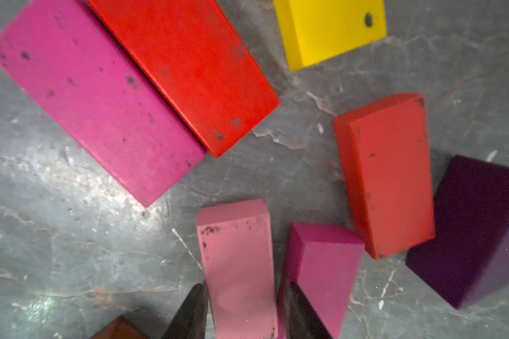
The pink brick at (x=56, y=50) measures 1 in across.
